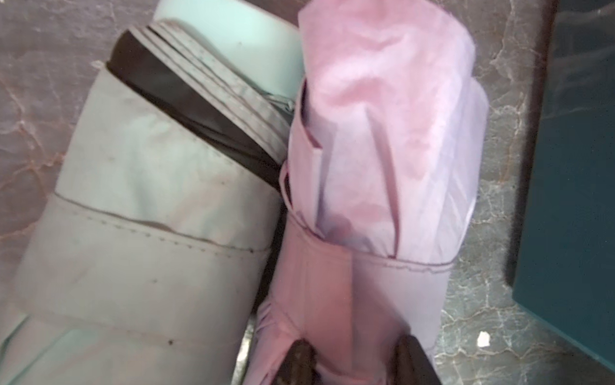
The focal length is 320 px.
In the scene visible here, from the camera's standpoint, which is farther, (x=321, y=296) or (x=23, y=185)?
(x=23, y=185)

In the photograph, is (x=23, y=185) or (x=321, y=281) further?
(x=23, y=185)

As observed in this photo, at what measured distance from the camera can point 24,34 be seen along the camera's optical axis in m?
0.129

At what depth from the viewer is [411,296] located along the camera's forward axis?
8.5cm

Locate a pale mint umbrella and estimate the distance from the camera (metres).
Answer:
[134, 203], 0.101 metres

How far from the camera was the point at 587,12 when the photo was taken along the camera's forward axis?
110 millimetres

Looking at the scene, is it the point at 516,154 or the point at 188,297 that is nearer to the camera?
the point at 188,297

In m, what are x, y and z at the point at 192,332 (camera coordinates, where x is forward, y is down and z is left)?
(0.107, 0.039, 0.033)

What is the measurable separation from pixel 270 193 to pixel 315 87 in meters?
0.040

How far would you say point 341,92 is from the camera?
77 mm

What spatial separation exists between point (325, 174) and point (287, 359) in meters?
0.046

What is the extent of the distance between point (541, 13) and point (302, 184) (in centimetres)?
14.6

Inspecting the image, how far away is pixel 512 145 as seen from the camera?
0.140 meters

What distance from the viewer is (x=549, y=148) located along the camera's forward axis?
12.4cm

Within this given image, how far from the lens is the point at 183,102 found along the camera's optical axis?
101 millimetres

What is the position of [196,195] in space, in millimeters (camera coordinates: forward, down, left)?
(103, 0, 32)

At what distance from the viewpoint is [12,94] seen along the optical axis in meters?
0.131

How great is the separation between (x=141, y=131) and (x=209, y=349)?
0.211 ft

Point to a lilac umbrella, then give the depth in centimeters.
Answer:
(376,162), 7.8 centimeters
